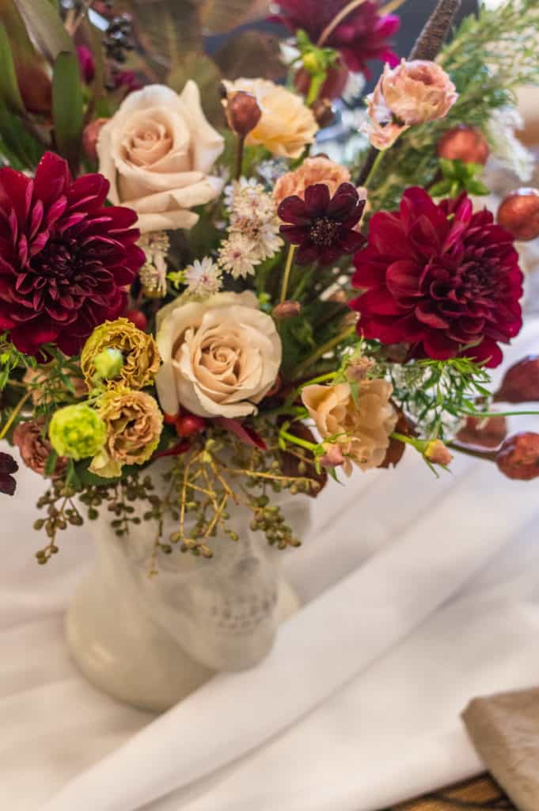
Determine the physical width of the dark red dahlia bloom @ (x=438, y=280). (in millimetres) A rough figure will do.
94 mm
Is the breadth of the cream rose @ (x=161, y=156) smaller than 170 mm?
yes
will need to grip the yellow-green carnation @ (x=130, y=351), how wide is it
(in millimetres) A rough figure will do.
40 mm
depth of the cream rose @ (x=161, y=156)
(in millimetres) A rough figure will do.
691 mm
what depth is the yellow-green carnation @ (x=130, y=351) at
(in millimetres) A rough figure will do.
626 mm
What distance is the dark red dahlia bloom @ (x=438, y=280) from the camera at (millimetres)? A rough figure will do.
626 mm
